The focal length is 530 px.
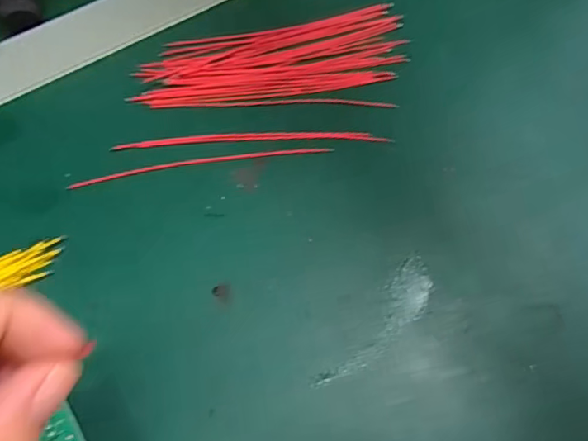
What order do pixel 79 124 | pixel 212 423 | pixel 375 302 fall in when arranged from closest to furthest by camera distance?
1. pixel 212 423
2. pixel 375 302
3. pixel 79 124

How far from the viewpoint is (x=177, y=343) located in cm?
22.7

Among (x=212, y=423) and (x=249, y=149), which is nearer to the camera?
(x=212, y=423)

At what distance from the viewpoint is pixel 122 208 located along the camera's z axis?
0.26m

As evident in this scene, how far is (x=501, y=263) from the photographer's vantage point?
244mm

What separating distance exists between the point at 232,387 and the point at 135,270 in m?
0.07

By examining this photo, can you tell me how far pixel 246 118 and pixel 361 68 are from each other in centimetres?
7.0

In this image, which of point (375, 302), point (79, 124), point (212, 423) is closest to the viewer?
point (212, 423)

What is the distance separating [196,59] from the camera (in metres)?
0.29

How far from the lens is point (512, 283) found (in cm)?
24.0

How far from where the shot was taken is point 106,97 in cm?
28.2

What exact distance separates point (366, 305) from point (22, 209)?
16.7 cm

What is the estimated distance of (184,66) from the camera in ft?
0.96

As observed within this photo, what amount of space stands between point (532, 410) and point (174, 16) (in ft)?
0.90

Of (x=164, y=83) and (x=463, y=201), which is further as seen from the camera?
(x=164, y=83)

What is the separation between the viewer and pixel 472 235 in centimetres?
24.9

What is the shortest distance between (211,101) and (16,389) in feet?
0.63

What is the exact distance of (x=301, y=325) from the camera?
234 millimetres

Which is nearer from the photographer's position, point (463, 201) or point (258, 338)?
point (258, 338)

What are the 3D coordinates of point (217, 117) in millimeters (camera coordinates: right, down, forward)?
(-40, -54, 282)

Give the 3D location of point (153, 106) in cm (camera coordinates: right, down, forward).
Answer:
(-7.4, -6.0, 28.2)

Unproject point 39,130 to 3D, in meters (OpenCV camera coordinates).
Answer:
(-0.130, -0.046, 0.273)
